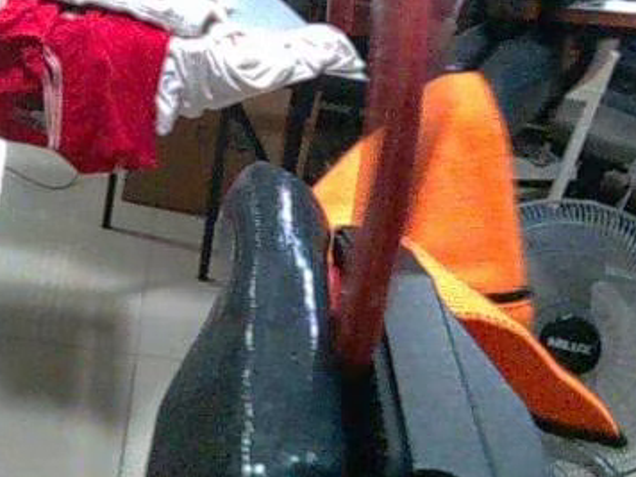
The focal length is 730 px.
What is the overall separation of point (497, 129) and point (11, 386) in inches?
47.24

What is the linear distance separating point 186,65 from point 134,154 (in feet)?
0.43

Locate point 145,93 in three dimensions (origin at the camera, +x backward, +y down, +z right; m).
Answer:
(-0.865, -0.178, -0.213)

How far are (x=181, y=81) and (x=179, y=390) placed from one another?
0.86 metres

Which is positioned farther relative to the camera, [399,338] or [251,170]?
[251,170]

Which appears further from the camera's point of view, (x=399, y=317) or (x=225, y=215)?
(x=225, y=215)

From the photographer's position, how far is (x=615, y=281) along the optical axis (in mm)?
1200

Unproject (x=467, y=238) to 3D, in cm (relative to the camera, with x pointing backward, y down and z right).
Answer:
(-19.1, 0.0, 3.8)

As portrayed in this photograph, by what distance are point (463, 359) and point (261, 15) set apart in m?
1.13

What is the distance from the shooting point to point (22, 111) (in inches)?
33.24

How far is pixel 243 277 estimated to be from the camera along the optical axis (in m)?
0.07

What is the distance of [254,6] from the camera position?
3.962 feet

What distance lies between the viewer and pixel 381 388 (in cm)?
6.6

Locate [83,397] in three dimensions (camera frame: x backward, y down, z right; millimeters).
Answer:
(-1254, 275, -409)

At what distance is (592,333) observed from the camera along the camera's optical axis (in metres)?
1.20

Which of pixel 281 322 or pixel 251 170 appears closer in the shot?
pixel 281 322

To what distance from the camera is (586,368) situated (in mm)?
1201

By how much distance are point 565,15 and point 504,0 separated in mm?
22

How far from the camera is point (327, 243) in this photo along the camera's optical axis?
8.5 cm

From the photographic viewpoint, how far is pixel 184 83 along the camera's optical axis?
2.936 ft

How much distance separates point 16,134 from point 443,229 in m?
0.79
